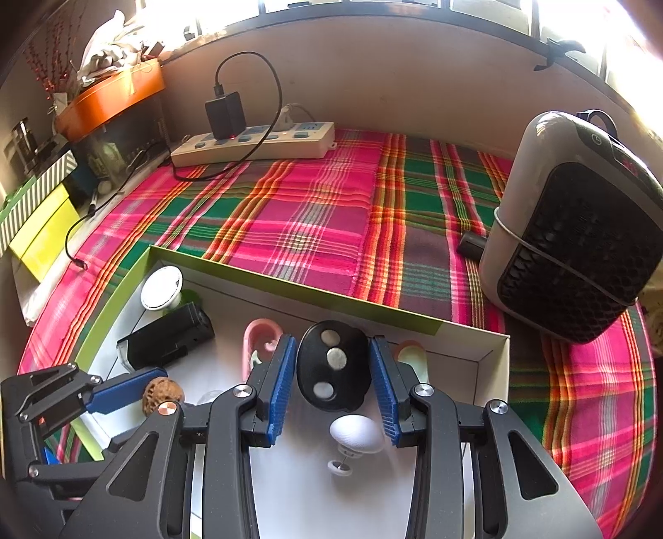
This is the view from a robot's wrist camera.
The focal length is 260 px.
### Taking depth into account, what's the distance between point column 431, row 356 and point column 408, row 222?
11.5 centimeters

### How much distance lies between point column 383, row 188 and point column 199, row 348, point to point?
21.4 centimeters

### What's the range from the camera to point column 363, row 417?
10.0 centimeters

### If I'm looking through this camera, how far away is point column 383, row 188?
24.0 centimeters

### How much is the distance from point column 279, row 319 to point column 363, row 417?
7.8 centimeters

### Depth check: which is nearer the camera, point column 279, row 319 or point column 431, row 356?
point column 431, row 356

